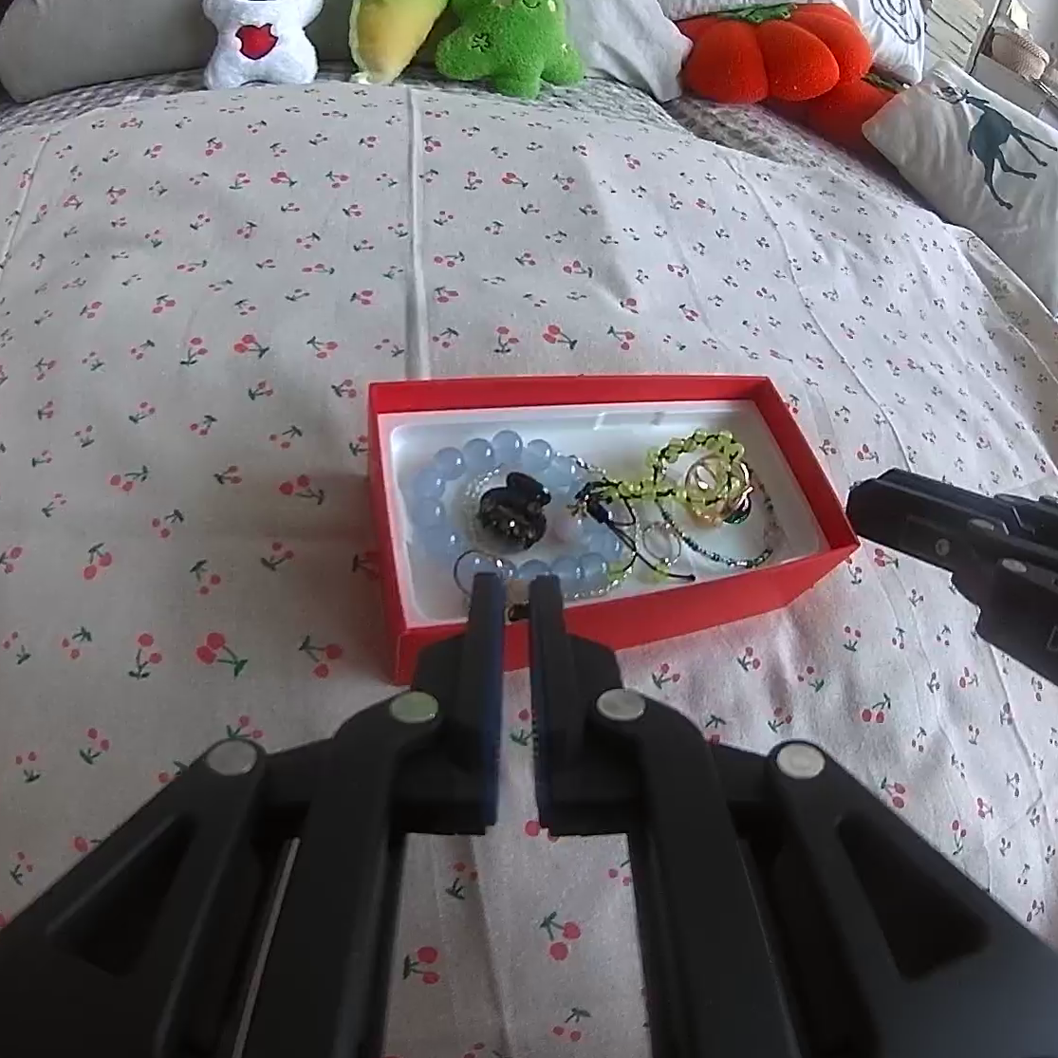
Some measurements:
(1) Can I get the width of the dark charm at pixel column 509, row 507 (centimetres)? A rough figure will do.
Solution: 2 centimetres
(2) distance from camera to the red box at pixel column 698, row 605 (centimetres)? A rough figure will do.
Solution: 19 centimetres
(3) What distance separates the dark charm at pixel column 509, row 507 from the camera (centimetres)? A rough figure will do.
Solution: 19 centimetres
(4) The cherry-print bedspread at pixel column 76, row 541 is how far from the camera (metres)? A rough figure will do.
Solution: 0.18 metres
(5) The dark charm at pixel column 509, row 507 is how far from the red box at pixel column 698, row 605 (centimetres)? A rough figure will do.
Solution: 8 centimetres
